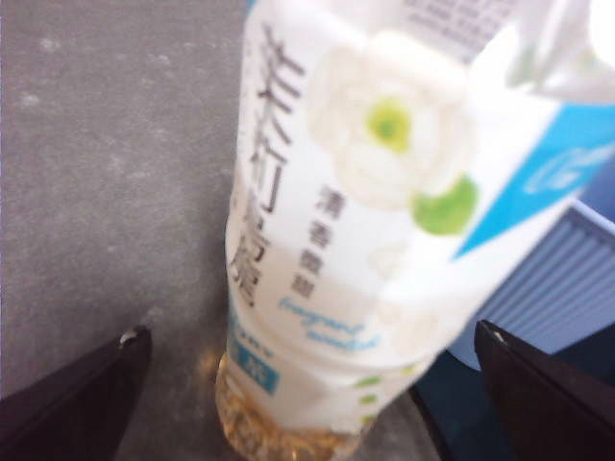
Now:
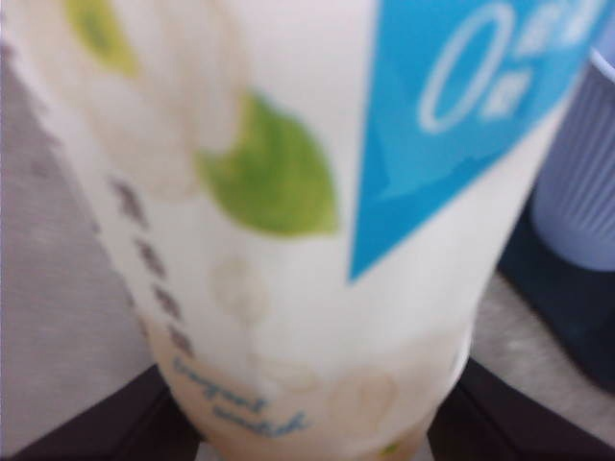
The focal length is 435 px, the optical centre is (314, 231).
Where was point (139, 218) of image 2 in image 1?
moved
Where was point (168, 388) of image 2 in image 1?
on the gripper
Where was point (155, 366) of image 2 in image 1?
on the gripper
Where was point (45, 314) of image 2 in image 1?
out of view
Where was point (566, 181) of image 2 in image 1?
hidden
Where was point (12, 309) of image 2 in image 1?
out of view
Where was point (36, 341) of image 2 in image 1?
out of view
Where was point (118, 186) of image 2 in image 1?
moved
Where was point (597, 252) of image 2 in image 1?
hidden
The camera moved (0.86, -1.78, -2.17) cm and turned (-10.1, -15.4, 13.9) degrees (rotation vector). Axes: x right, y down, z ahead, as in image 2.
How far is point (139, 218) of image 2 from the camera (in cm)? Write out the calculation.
Match in image 1: it moved, so can't triangulate
Estimated depth ≈ 5.3 cm
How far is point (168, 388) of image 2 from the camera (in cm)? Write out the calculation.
Match in image 1: it moves with the camera, so can't triangulate
Estimated depth ≈ 8.7 cm
